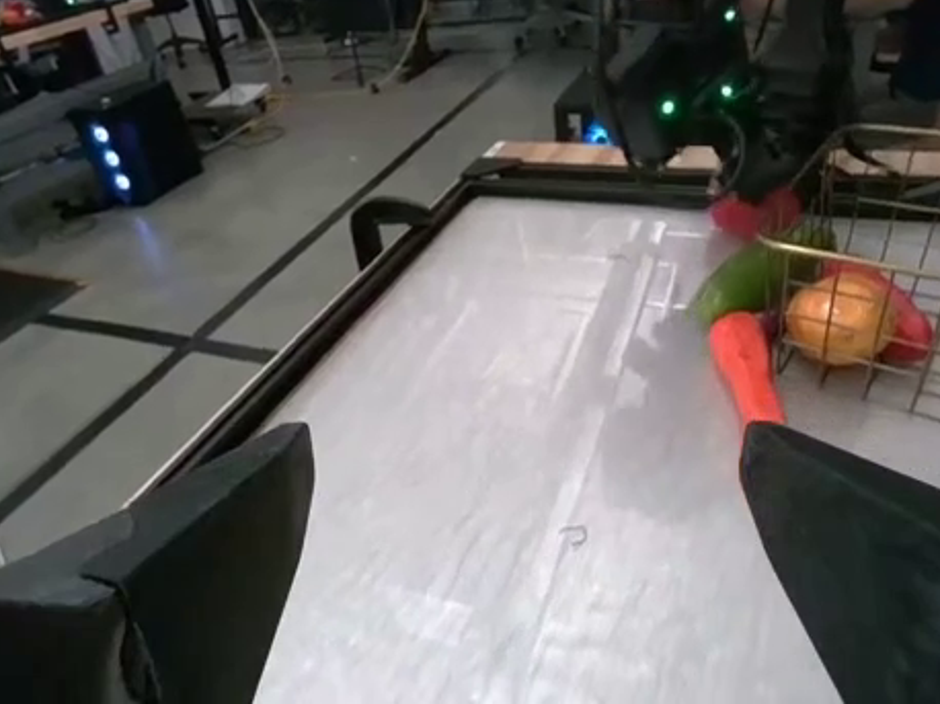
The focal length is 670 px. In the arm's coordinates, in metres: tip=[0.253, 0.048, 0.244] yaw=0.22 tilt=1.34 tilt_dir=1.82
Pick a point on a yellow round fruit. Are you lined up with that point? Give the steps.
Yellow round fruit: at (840, 321)
Spot straight below the gripper: below the picture
Error right in the picture: about 0.226 m
Error up in the picture: about 0.304 m
Picture right, in the arm's axes = (cos(yaw), sin(yaw)) = (cos(0.22), sin(0.22)) = (0.976, 0.218)
Picture up, in the arm's axes = (-sin(yaw), cos(yaw)) = (-0.218, 0.976)
Move = error right * picture right + error up * picture up = 0.226 * (0.976, 0.218) + 0.304 * (-0.218, 0.976) = (0.154, 0.346) m
New position = tip + move = (0.253, 0.048) + (0.154, 0.346) = (0.407, 0.394) m
Length of the move = sqrt(0.154^2 + 0.346^2) = 0.379 m
Lined up (within 0.02 m)? 0.379 >= 0.02, so no
